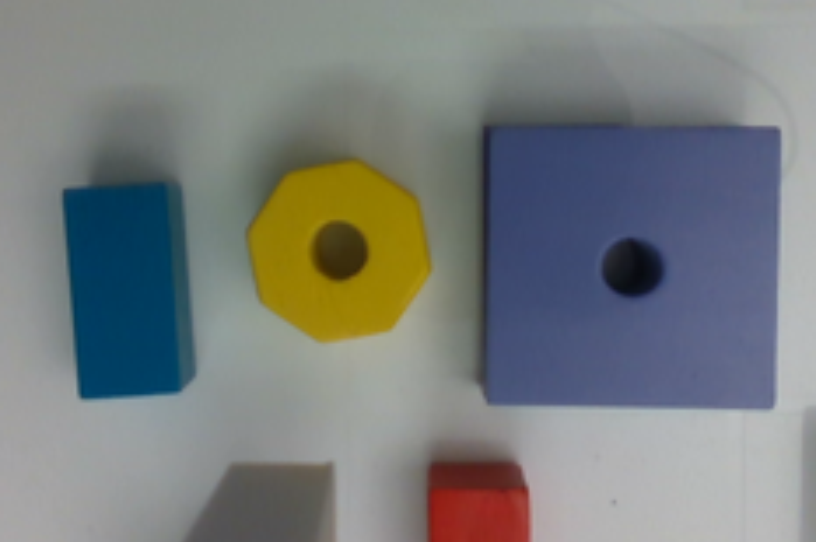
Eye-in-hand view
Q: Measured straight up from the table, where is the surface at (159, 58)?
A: About 0 millimeters
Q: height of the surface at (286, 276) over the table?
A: About 29 millimeters
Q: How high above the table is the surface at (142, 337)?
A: About 28 millimeters
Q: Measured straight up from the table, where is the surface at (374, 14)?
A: About 0 millimeters
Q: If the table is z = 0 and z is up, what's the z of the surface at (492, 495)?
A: About 28 millimeters
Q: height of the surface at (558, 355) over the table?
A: About 29 millimeters
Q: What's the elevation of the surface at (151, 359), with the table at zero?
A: About 28 millimeters
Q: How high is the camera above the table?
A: About 329 millimeters
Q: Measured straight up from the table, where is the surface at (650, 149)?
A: About 29 millimeters
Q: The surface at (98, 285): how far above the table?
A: About 29 millimeters
